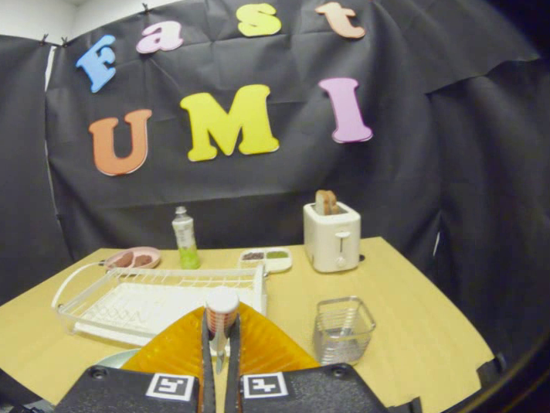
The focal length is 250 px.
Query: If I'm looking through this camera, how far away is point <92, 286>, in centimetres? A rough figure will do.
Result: 43 centimetres
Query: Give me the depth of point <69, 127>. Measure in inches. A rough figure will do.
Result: 30 inches
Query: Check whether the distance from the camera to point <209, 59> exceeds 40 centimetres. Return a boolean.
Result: True
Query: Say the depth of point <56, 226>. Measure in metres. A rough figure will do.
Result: 0.83 metres
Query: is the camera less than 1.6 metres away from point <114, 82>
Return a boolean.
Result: True
